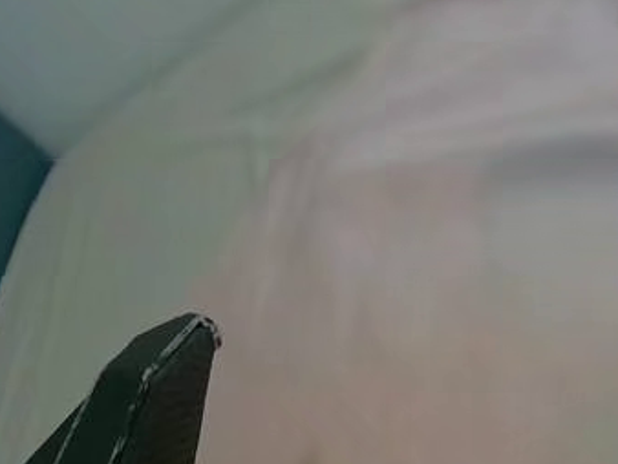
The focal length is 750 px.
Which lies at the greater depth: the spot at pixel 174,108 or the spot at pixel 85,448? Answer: The spot at pixel 174,108
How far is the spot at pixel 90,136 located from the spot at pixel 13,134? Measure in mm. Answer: ~93mm
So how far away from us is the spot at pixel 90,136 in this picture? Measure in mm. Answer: ~952mm
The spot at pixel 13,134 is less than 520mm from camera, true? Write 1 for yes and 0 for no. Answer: 0
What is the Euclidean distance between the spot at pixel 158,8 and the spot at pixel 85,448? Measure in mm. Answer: ~893mm
